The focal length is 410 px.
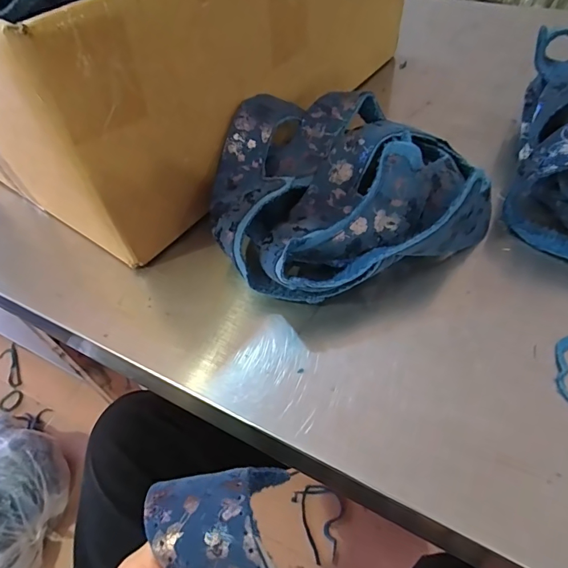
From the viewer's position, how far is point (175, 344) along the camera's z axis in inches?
19.19

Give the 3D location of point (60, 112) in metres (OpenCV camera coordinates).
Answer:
(-0.141, -0.108, 0.262)

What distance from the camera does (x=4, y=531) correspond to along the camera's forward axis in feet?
2.89

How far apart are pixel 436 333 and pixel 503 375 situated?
5.4 centimetres

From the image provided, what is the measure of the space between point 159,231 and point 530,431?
326mm

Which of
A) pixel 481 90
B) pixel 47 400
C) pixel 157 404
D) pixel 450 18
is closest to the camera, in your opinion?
pixel 157 404

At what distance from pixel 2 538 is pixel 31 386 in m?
0.47

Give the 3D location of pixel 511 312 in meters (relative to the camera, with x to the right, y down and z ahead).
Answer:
(0.180, 0.022, 0.328)

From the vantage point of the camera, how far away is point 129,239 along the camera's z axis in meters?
0.35

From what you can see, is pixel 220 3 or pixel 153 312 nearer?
pixel 220 3

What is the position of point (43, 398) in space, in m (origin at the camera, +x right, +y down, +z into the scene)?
(-0.716, 0.342, 1.233)

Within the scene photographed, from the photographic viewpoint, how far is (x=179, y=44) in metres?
0.30

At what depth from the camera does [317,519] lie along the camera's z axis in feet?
3.22

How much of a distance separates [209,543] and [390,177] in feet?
0.92

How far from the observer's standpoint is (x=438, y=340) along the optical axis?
1.044 feet

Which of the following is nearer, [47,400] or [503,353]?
[503,353]

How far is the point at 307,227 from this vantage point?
0.35m

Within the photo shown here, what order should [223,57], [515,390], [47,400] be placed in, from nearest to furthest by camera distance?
1. [515,390]
2. [223,57]
3. [47,400]

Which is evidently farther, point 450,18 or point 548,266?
point 450,18

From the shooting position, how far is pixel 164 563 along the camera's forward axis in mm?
186

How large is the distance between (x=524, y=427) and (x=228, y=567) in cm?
20.7

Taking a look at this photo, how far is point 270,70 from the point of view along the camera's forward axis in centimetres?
39.5

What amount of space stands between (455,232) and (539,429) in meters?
0.16
